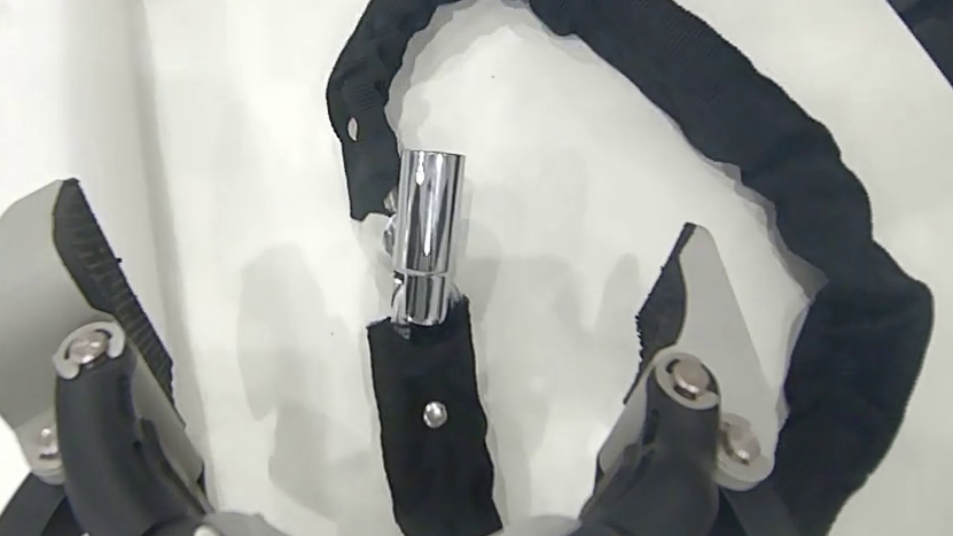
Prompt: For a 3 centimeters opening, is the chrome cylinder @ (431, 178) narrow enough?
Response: Yep.

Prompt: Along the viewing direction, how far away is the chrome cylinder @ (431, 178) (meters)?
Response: 0.149 meters.

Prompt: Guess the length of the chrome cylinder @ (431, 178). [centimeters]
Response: 4.7 centimeters.

